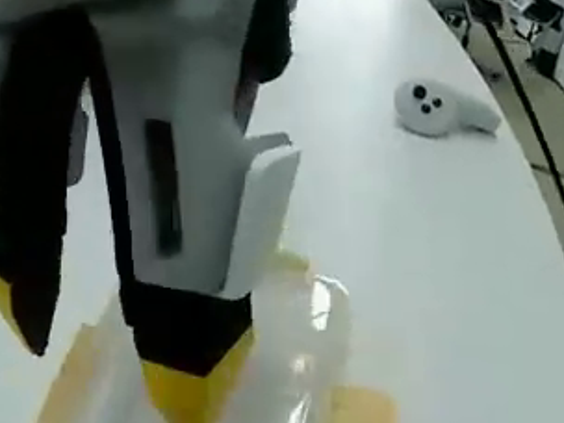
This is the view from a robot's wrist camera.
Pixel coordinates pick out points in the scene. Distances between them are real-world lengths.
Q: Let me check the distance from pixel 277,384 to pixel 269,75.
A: 18.1 cm
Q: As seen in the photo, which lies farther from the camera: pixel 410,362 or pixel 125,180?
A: pixel 410,362
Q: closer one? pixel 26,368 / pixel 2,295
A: pixel 2,295
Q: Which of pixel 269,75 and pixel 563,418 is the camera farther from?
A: pixel 563,418
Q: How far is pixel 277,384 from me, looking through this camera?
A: 20.9 cm
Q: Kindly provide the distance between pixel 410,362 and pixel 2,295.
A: 21.9 cm
